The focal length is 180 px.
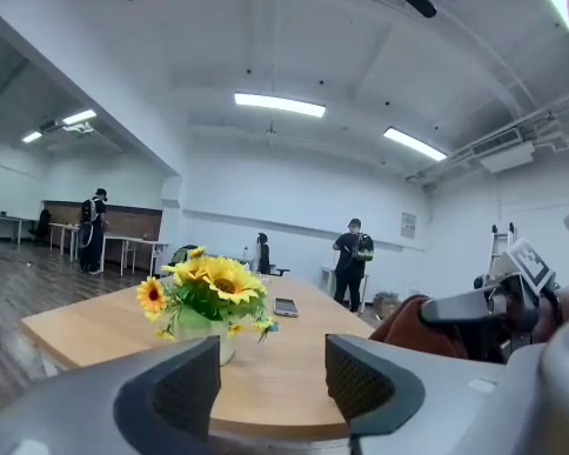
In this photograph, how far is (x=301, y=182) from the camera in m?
3.63

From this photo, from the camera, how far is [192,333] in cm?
20.2

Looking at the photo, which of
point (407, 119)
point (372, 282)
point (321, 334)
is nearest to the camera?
point (321, 334)

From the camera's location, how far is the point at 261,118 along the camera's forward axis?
3.16 metres

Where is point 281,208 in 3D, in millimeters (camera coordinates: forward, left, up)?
(3543, 58, 378)

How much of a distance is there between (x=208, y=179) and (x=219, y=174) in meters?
0.24

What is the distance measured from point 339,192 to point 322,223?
30.76 inches

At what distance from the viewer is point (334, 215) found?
364.6cm

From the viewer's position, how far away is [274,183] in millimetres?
3570

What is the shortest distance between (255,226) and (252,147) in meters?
1.67

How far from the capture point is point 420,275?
3.75 m

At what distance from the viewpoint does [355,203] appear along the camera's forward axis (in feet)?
12.21

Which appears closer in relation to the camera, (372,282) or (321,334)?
(321,334)

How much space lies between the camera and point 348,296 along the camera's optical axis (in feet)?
11.00

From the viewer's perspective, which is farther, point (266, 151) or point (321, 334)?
point (266, 151)

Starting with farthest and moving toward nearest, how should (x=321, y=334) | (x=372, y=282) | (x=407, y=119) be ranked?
(x=372, y=282)
(x=407, y=119)
(x=321, y=334)

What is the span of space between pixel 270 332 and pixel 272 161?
3.61 m

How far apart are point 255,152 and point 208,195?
131.9 centimetres

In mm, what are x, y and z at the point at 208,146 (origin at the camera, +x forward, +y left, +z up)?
(3492, 1584, 1767)

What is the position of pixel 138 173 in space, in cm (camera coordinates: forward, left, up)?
(331.2, 331.1, 134.4)

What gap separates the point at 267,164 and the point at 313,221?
150.5 centimetres

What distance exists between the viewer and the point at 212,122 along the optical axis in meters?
3.14
